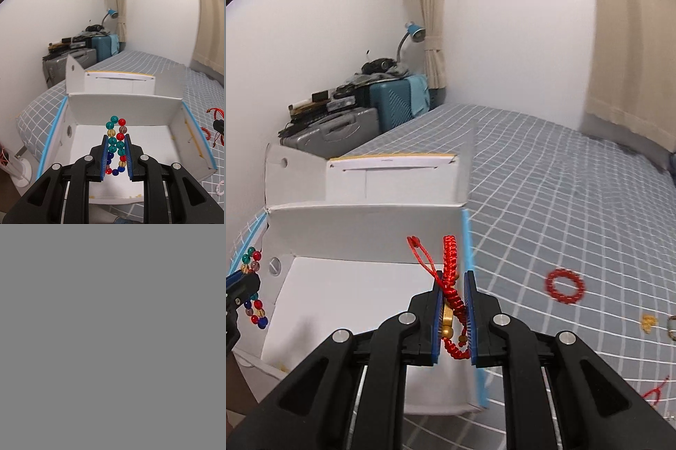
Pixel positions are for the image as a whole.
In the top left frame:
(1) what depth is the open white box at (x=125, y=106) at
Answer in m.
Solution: 0.290 metres
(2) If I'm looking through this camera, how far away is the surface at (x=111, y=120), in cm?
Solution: 13.3 centimetres
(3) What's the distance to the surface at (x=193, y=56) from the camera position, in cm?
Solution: 77.6 centimetres
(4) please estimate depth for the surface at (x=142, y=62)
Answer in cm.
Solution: 91.9 centimetres
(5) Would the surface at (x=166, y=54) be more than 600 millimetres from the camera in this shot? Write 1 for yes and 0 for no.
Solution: 1
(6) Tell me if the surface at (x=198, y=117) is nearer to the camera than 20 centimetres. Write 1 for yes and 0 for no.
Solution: 0
